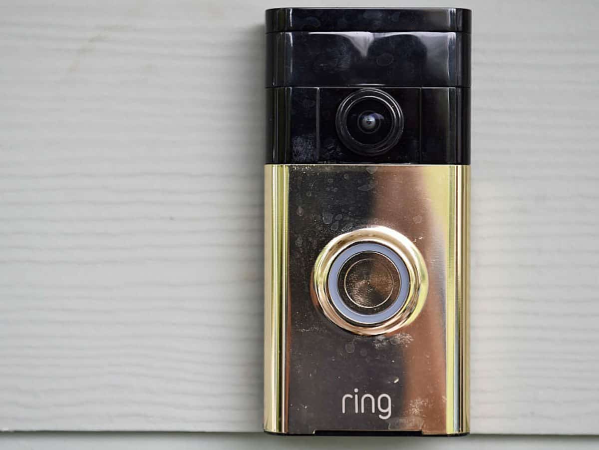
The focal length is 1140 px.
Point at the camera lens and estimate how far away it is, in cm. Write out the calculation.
Pixel: (369, 122)
Edge pixels: (337, 111), (401, 132)
Apparent size = √((401 - 337)² + (132 - 111)²) = 67 px
True size ≈ 2.0 cm
Distance from the camera = focal length × true size / apparent size = 1140 × 2.0 / 67 = 34.0 cm
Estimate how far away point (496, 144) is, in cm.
35.5
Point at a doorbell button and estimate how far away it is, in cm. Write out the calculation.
Pixel: (371, 280)
Edge pixels: (312, 280), (427, 280)
Apparent size = 427 - 312 = 115 px
True size ≈ 3.4 cm
Distance from the camera = focal length × true size / apparent size = 1140 × 3.4 / 115 = 33.7 cm
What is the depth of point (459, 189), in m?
0.34
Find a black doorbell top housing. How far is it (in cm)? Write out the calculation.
Pixel: (375, 63)
Edge pixels: (266, 83), (469, 87)
Apparent size = √((469 - 266)² + (87 - 83)²) = 203 px
True size ≈ 6.0 cm
Distance from the camera = focal length × true size / apparent size = 1140 × 6.0 / 203 = 33.7 cm
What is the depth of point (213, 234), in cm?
35.6
